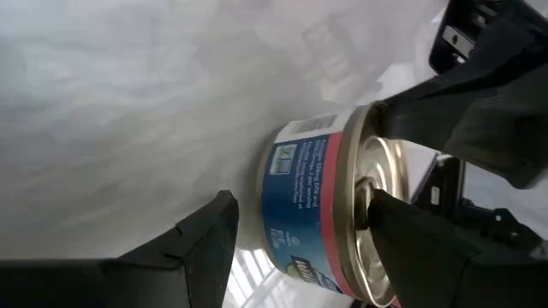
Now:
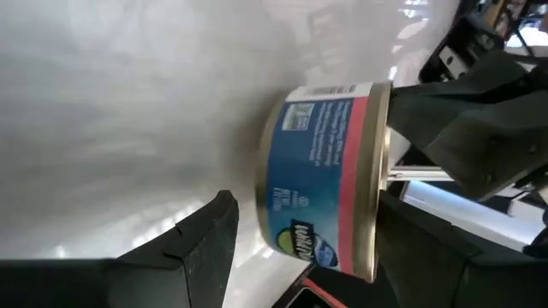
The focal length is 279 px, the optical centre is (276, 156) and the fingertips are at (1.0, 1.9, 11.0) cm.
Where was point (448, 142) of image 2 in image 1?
[467, 137]
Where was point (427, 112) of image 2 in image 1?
[430, 115]
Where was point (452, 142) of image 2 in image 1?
[472, 136]
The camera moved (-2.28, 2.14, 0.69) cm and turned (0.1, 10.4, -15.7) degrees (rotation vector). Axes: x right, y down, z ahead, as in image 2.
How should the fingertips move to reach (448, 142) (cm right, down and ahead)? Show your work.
Match in image 1: (467, 137)
Lens distortion: small
Corrected for the turn = (467, 137) rotated by (-0.1, -10.4, 15.7) degrees = (399, 180)
Parallax in x = 399 - 448 = -49 px
Pixels from centre = 399 - 276 = 123 px
Depth = (focal length * move right - pixels from centre * move ahead) / parallax = (279 * (-2.28) - 123 * 0.69) / (-49) = (-636.12 - 84.87) / (-49) = -720.99 / (-49) = 14.7 cm
Right of the camera ~ 9.2 cm
Down from the camera ~ -0.8 cm
Offset = (right, down, depth) - fingertips = (9.2, -0.8, 14.7) - (1.0, 1.9, 11.0) = (8.2, -2.7, 3.7) cm
Would the fingertips close on that exact spot? no
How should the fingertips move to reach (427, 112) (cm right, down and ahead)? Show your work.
Match in image 1: (430, 115)
Lens distortion: small
Corrected for the turn = (430, 115) rotated by (-0.1, -10.4, 15.7) degrees = (375, 152)
Parallax in x = 375 - 427 = -52 px
Pixels from centre = 375 - 276 = 99 px
Depth = (focal length * move right - pixels from centre * move ahead) / parallax = (279 * (-2.28) - 99 * 0.69) / (-52) = (-636.12 - 68.31) / (-52) = -704.43 / (-52) = 13.5 cm
Right of the camera = (x - centre x) * depth / focal length = (427 - 276) * 13.5 / 279 = 7.3 cm
Down from the camera = (y - centre y) * depth / focal length = (112 - 156) * 13.5 / 279 = -2.1 cm
Offset = (right, down, depth) - fingertips = (7.3, -2.1, 13.5) - (1.0, 1.9, 11.0) = (6.3, -4.0, 2.5) cm
Would the fingertips close on that exact spot? no
